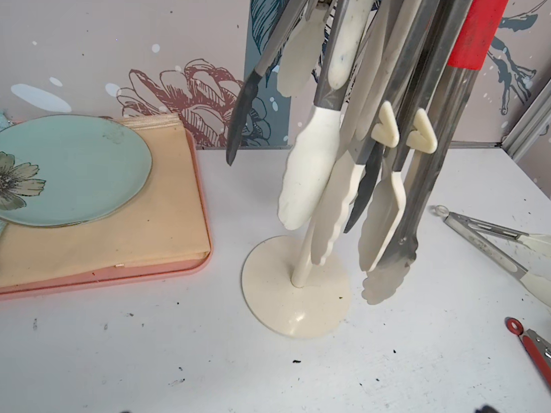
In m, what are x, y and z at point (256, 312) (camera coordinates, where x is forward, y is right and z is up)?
(0.385, -0.021, -0.115)

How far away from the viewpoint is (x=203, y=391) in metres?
0.324

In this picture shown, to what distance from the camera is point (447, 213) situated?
21.46 inches

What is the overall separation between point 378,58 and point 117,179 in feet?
1.259

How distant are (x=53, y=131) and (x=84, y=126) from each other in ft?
0.127

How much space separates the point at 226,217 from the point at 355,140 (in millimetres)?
300

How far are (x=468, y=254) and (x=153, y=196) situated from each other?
47.8 cm

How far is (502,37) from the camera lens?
2.128ft

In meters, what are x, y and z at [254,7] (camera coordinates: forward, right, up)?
(0.506, -0.027, 0.262)

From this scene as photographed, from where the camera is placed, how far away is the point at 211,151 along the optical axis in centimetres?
56.6

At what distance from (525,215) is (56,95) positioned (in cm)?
79.6

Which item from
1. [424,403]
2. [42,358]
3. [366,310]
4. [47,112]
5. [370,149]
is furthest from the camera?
[47,112]

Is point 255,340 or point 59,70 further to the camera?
point 59,70

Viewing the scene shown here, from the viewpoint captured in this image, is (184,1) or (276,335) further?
(184,1)

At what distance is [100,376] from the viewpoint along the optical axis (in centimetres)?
32.0

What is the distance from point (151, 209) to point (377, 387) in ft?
1.113

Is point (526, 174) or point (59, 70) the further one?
point (526, 174)

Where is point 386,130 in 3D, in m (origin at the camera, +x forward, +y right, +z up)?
(0.182, 0.060, 0.038)

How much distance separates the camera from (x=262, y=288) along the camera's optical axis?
40.7 cm

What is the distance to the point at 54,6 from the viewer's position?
44.4cm

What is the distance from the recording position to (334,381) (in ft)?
1.147

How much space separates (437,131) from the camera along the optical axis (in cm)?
21.1

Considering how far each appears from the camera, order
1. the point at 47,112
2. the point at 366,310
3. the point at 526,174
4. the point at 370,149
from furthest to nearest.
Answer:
the point at 526,174 > the point at 47,112 > the point at 366,310 > the point at 370,149
